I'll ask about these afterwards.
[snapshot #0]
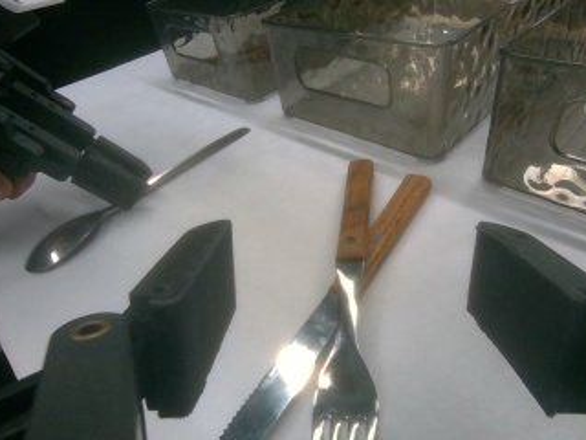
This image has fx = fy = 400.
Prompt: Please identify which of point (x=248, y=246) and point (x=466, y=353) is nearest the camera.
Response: point (x=466, y=353)

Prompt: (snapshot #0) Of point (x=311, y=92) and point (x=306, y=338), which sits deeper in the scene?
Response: point (x=311, y=92)

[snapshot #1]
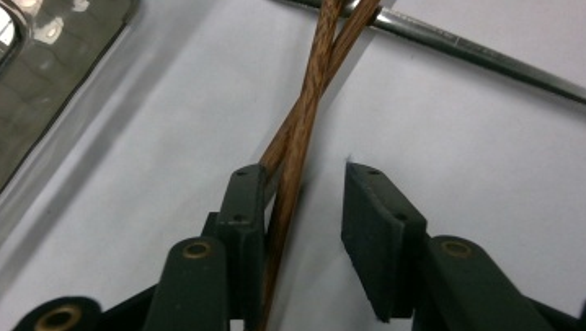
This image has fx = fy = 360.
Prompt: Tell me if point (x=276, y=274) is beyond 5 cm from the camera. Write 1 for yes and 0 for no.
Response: 1

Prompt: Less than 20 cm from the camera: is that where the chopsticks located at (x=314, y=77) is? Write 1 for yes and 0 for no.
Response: 1

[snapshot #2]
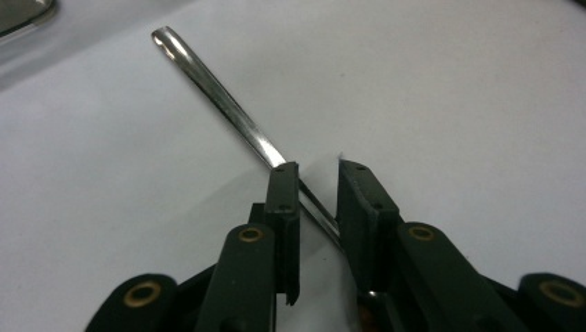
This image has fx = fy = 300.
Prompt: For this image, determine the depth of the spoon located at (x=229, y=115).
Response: 12.5 cm

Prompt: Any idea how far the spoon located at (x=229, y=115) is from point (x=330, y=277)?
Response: 7.5 cm

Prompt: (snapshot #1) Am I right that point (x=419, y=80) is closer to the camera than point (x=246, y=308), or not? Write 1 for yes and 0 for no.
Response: 0

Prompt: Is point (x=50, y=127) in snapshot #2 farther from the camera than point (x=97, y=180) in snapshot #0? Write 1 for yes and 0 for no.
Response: 0

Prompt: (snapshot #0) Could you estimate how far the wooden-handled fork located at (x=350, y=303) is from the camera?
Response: 17.5 cm

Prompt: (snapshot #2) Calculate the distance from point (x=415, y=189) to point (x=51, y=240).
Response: 13.7 cm

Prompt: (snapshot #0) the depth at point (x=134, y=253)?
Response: 23.8 cm

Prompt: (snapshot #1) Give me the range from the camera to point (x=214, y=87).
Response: 12.6 cm

